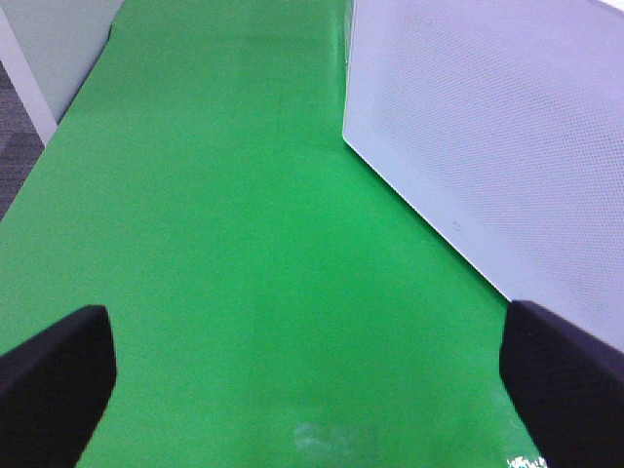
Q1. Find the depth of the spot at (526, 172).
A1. Roughly 33 centimetres

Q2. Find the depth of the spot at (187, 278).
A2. Roughly 43 centimetres

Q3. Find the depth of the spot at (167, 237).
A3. Roughly 46 centimetres

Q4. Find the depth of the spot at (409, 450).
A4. Roughly 33 centimetres

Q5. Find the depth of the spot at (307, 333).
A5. Roughly 39 centimetres

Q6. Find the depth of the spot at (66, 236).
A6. Roughly 46 centimetres

